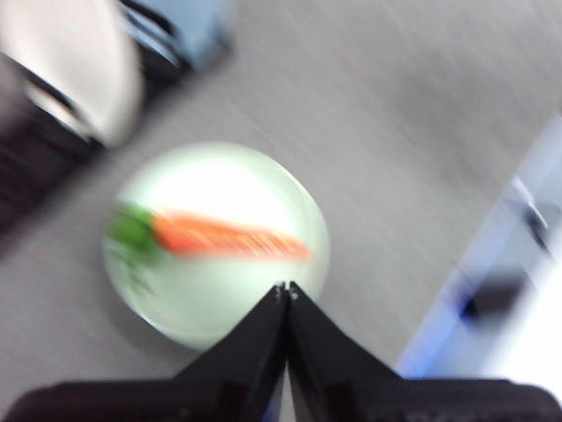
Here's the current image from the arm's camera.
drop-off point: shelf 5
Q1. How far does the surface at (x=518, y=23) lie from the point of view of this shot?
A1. 60.8 cm

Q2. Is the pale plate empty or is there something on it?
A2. The plate is not empty, as there is something on it.

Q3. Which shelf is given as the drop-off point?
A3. The drop-off point is shelf 5.

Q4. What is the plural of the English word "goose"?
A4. The plural of "goose" is "geese".

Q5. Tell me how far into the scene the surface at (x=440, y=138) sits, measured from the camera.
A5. 51.0 cm

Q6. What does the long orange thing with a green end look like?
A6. It looks like a carrot with a green top.

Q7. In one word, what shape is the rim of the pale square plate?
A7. Round

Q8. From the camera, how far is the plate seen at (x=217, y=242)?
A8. 41.6 cm

